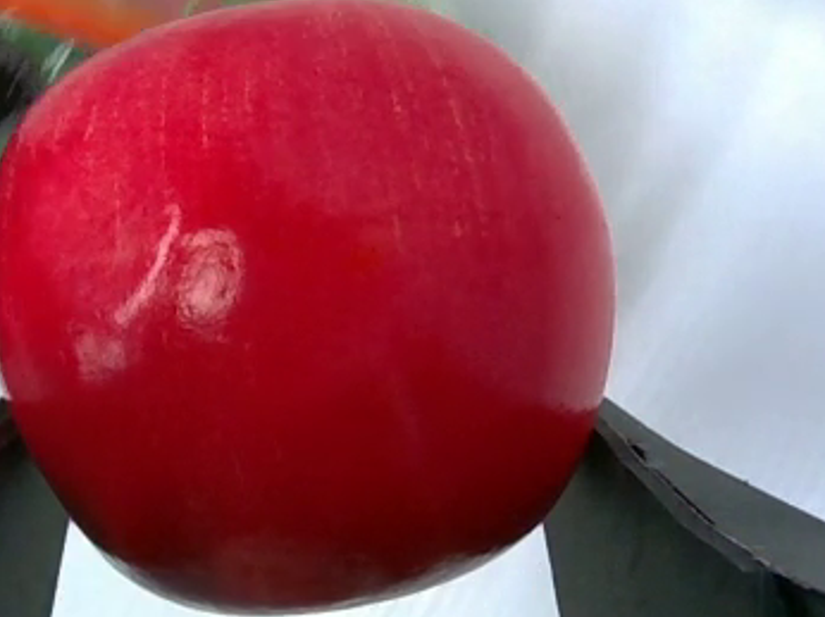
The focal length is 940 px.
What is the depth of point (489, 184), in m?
0.10
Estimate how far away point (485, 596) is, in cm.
28.6
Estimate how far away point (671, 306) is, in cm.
28.1
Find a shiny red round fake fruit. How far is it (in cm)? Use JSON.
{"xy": [308, 294], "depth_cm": 9.2}
